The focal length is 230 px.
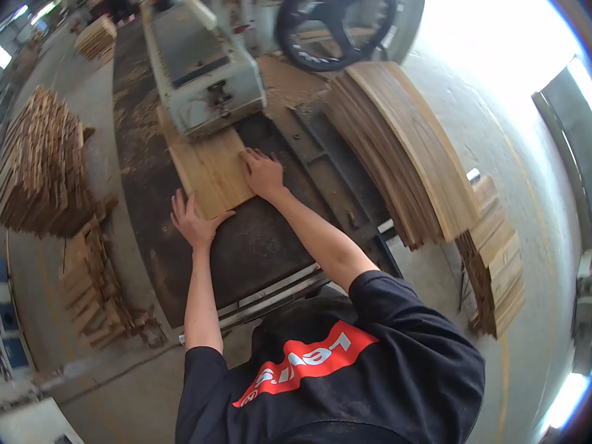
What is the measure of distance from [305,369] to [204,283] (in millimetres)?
313

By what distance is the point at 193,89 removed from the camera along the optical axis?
0.429 meters

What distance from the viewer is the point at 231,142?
621 millimetres

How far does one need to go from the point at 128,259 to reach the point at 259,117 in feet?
5.510

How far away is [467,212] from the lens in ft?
1.452

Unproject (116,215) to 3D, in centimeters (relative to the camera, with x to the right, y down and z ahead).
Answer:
(-150.6, -6.1, 147.5)

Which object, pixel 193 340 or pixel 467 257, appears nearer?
pixel 193 340

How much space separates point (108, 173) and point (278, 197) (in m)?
1.924

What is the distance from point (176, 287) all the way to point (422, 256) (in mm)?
1549

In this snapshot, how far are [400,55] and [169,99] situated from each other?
1.056 meters

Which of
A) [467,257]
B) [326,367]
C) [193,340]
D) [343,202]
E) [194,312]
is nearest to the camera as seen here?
[326,367]

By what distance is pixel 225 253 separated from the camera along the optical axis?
57.7cm

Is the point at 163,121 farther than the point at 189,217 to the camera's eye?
Yes

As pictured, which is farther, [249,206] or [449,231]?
[249,206]

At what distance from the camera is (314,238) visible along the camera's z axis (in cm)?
44.0

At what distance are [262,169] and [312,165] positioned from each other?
0.148 m

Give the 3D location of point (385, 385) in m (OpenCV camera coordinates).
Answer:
(0.093, 0.158, 0.168)

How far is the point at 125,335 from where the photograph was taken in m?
1.021

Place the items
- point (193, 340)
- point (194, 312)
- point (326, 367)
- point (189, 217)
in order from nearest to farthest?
point (326, 367) → point (193, 340) → point (194, 312) → point (189, 217)

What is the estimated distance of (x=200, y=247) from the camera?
0.525 metres

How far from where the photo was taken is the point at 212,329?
0.386 m

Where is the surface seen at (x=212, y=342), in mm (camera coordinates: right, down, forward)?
(-148, 221, 355)

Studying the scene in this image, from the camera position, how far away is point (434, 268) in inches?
59.17
